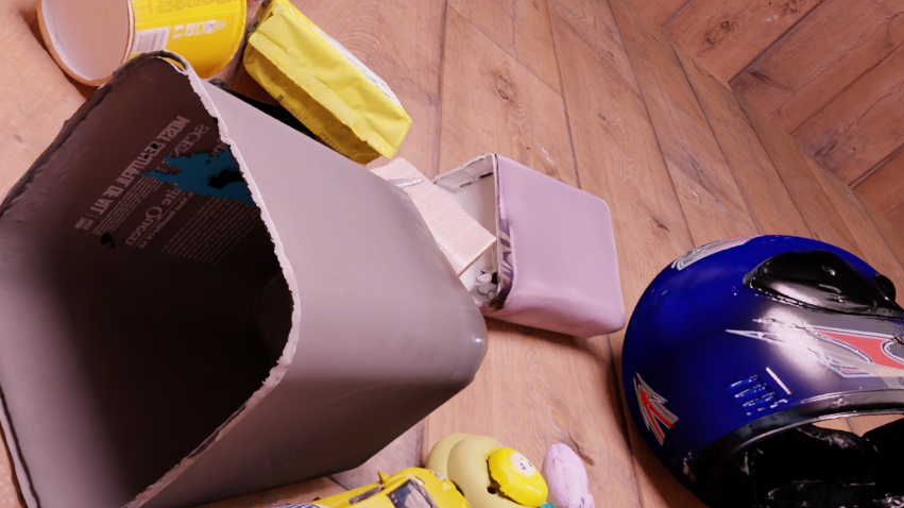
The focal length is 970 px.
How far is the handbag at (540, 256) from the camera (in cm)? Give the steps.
Edge pixels: (434, 179), (622, 328)
Real size ≈ 23.1 cm
Size in pixels = sqrt((622 - 434)^2 + (328 - 179)^2) = 240 px
Distance = focal length * real size / size in pixels = 970 * 23.1 / 240 = 93.4 cm
